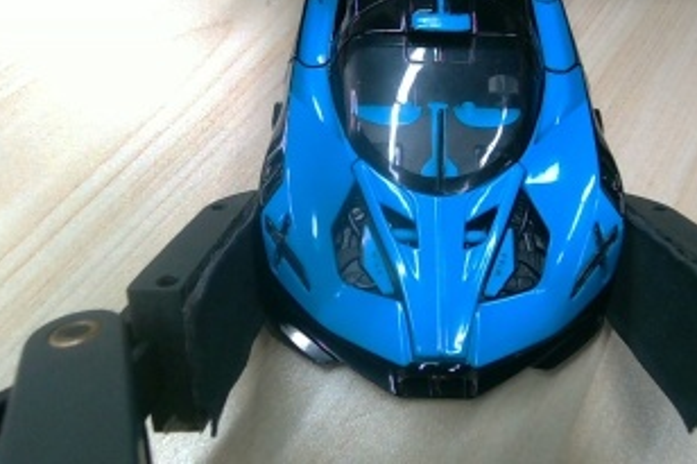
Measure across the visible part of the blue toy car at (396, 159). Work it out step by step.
Physical span: about 6.0 cm
Endpoints: (265, 159), (612, 159)
Apparent span = 612 - 265 = 347 px
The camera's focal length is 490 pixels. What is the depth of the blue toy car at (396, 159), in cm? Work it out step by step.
Depth = focal length * physical span / apparent span = 490 * 6.0 / 347 = 8.5 cm
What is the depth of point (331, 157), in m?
0.092
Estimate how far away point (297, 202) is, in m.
0.084
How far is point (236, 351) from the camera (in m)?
0.077
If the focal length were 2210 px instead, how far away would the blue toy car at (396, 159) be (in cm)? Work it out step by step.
Depth = focal length * physical span / apparent span = 2210 * 6.0 / 347 = 38.2 cm
